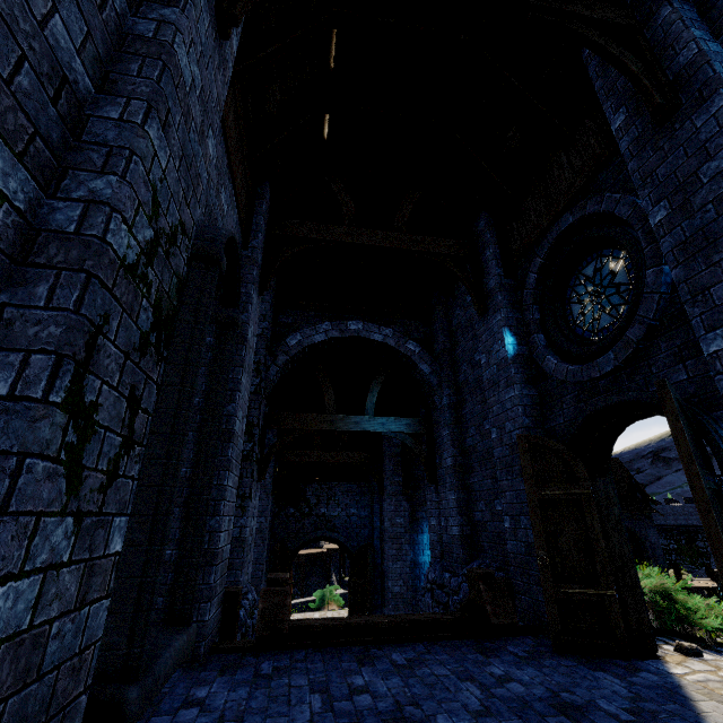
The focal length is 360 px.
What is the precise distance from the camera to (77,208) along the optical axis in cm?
162

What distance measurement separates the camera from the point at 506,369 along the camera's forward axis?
6375 millimetres

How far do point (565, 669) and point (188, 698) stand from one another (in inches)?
152

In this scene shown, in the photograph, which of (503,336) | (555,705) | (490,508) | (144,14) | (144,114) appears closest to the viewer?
(144,114)

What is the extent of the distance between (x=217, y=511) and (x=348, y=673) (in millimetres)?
2339

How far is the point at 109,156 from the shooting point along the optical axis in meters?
1.76

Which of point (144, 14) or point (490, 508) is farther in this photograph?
point (490, 508)

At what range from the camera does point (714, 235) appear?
3223mm

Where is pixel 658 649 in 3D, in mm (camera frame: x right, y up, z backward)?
(3669, -3557, -4473)

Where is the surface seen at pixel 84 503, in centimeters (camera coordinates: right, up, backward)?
(-119, -61, -156)

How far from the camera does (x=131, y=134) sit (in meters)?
1.83

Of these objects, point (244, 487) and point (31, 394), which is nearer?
point (31, 394)

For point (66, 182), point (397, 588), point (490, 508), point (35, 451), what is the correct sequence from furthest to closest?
point (397, 588) → point (490, 508) → point (66, 182) → point (35, 451)

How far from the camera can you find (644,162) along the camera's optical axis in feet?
13.0

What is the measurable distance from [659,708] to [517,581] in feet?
8.51

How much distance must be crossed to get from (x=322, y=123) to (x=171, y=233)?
20.8ft

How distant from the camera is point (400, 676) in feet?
12.4

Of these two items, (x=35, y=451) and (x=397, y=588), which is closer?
(x=35, y=451)

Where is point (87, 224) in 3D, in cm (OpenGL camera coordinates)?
(-121, 61, -159)

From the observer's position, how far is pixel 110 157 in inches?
69.1

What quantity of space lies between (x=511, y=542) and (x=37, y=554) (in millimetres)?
6285

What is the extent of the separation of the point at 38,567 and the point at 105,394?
69 cm

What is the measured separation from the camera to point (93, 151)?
175cm
